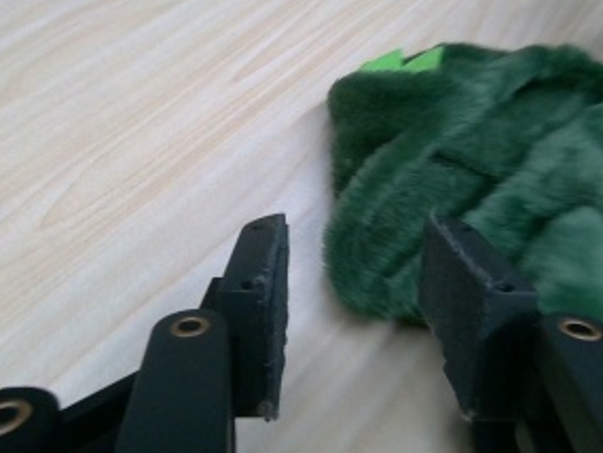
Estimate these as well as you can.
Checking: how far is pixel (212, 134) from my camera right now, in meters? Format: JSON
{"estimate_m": 0.19}
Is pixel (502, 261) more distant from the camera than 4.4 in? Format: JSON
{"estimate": false}
